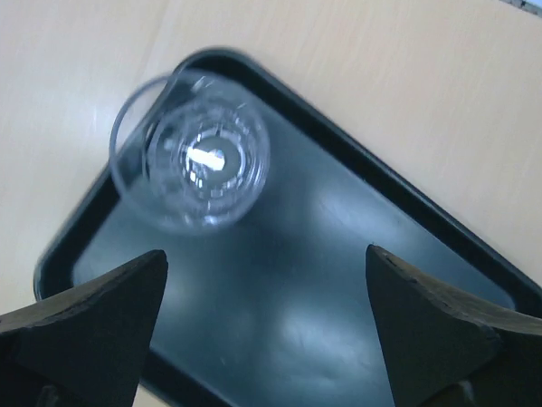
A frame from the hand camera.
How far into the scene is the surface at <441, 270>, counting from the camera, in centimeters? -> Approximately 28 cm.
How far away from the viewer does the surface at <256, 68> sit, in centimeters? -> Maybe 25 cm.
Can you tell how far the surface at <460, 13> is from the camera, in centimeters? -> The surface at <460, 13> sits about 26 cm away.
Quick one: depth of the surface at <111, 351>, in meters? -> Approximately 0.10 m.
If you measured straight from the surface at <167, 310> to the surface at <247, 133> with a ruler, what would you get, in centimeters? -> I get 15 cm.
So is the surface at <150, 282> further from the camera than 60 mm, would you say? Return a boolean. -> true
